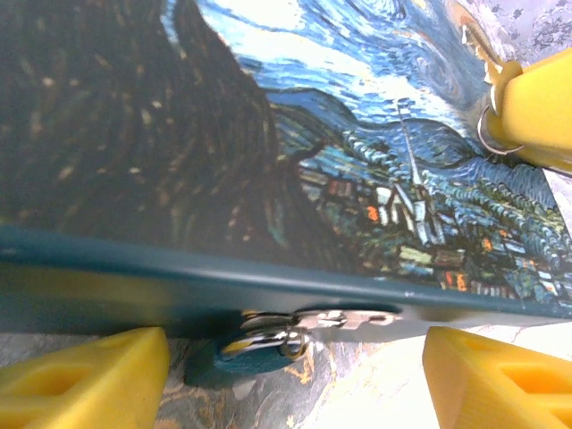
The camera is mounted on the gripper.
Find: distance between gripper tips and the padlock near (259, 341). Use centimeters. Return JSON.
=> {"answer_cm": 1.6}
